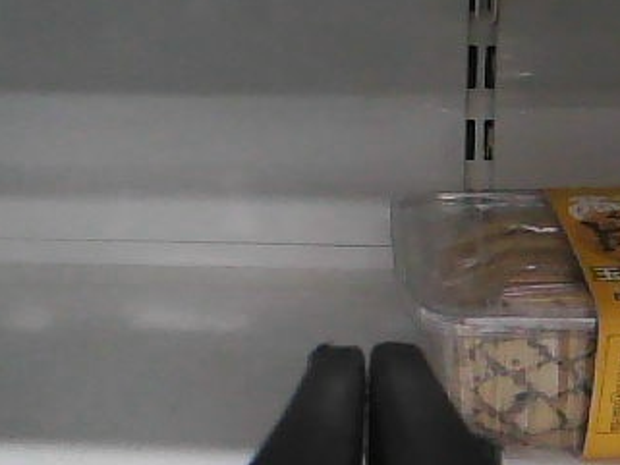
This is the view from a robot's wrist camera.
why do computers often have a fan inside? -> it blows hot air away so the parts don't overheat.
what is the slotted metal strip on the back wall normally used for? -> holding up shelf brackets
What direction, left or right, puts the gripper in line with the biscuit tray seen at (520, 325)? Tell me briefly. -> Easy: right.
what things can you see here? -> a shelf, a packaged food container, a slotted metal strip and dark gripper fingers
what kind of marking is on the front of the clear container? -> a dark criss-cross pattern
